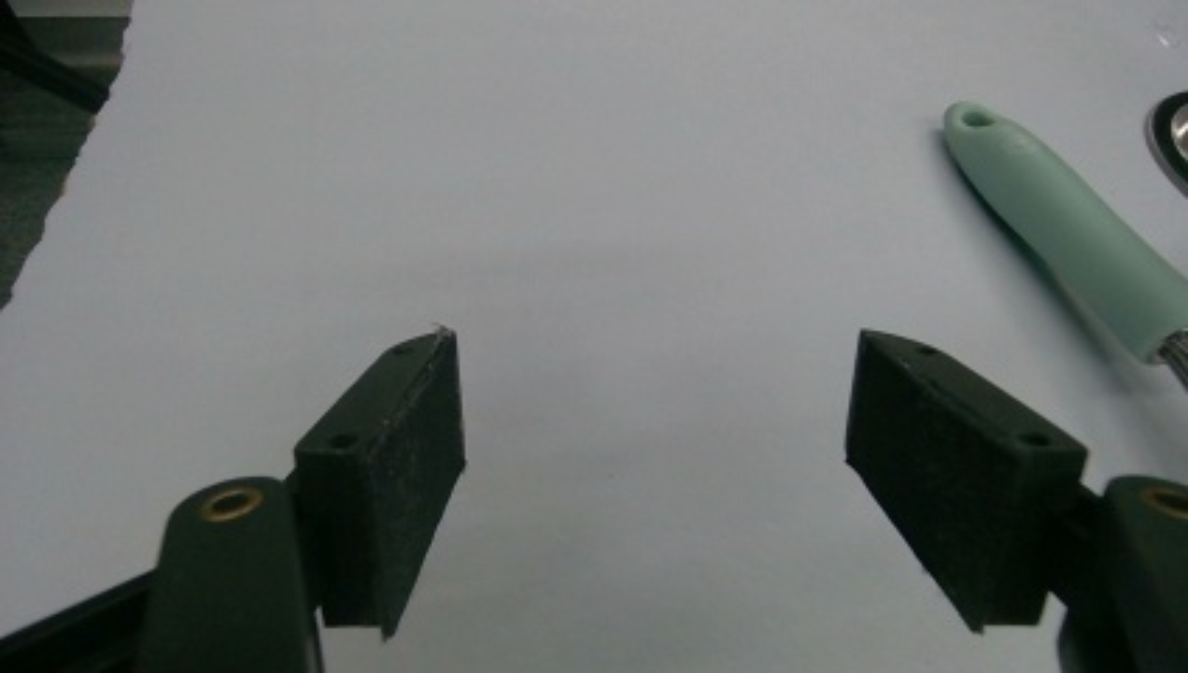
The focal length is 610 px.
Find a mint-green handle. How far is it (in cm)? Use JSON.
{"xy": [1071, 239], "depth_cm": 18.9}
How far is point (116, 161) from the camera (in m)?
0.197
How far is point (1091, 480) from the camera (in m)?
0.161
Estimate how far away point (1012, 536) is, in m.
0.069
